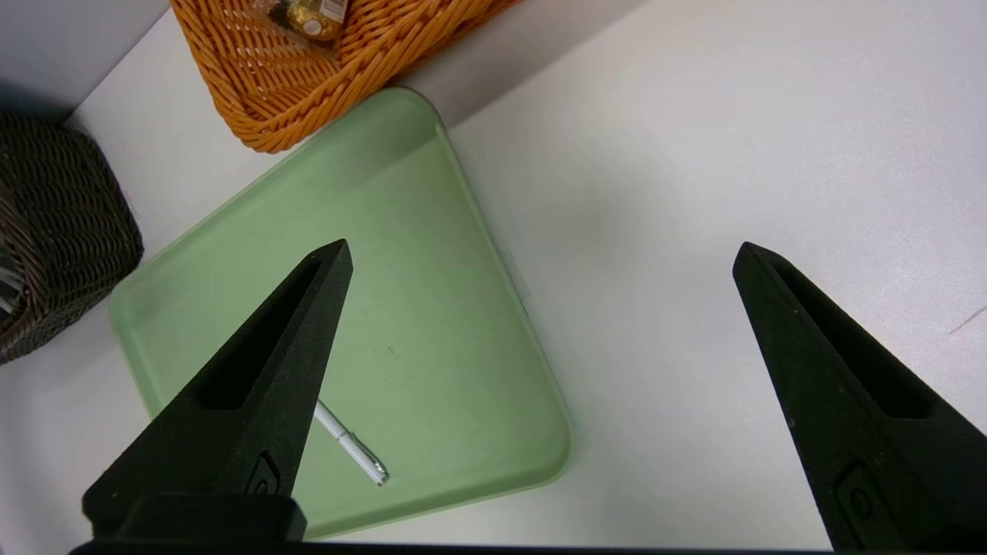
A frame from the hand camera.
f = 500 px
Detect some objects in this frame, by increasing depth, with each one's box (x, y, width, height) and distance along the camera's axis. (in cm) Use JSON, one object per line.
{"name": "orange wicker basket", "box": [171, 0, 349, 153], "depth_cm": 28.4}
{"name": "green tray", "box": [110, 89, 462, 449], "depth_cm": 33.8}
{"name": "white pen", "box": [314, 400, 75, 86], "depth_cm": 36.6}
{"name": "dark brown wicker basket", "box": [0, 110, 143, 254], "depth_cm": 38.4}

